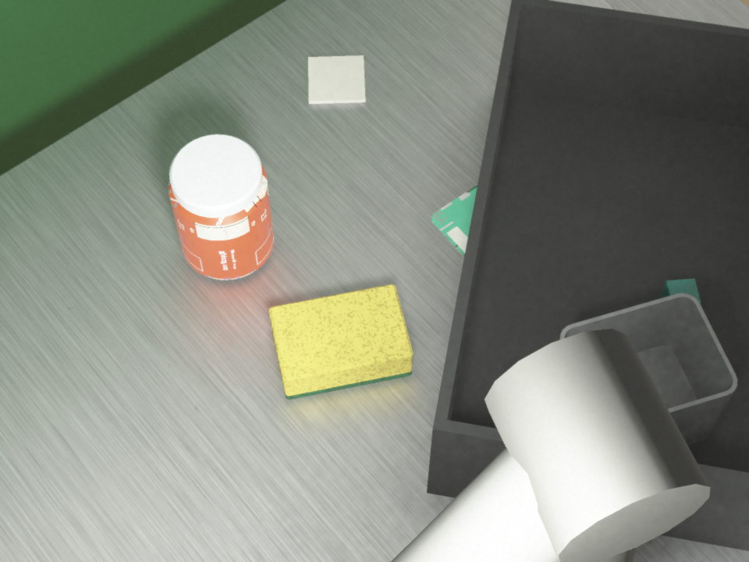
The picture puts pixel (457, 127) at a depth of 118.3 cm.
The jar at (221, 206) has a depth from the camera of 101.1 cm.
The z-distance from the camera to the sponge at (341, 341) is 103.3 cm.
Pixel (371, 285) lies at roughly 110.1 cm from the camera.
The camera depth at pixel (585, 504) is 48.5 cm.
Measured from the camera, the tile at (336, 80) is 120.5 cm away.
